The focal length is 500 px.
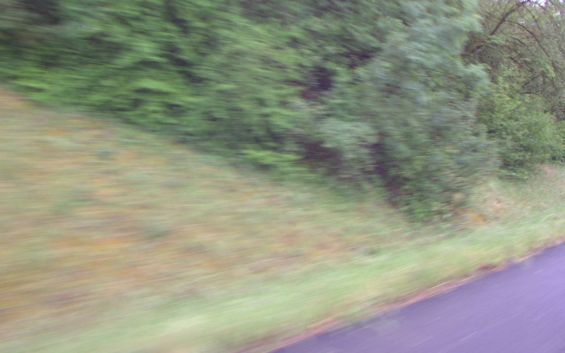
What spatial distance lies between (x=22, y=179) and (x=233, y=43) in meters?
3.51

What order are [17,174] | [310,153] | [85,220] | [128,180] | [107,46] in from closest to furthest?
[85,220], [17,174], [128,180], [107,46], [310,153]

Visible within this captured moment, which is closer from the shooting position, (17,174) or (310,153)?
(17,174)

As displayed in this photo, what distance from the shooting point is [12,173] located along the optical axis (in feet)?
18.3

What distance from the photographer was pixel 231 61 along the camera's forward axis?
805 centimetres

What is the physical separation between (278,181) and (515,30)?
45.0 feet

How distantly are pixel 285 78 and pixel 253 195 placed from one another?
3105 millimetres

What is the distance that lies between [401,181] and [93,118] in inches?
227

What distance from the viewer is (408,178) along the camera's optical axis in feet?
33.1

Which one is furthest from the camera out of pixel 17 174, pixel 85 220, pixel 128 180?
pixel 128 180

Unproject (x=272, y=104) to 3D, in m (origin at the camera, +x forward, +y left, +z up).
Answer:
(8.65, 0.17, 1.20)

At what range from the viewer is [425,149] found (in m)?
9.77

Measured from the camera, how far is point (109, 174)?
6376 millimetres

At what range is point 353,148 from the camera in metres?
8.55

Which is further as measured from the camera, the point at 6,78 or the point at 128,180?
the point at 6,78

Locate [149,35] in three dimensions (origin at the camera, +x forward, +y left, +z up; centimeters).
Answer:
(807, 221, 225)

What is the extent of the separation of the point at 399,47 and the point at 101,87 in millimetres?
4887

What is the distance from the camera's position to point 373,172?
968 centimetres

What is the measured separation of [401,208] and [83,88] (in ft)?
18.8

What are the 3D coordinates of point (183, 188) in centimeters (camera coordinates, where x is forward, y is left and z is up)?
(677, 136, -15)

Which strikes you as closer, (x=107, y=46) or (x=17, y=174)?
(x=17, y=174)

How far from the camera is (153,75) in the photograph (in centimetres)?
834

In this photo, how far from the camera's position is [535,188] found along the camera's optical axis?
1492 cm
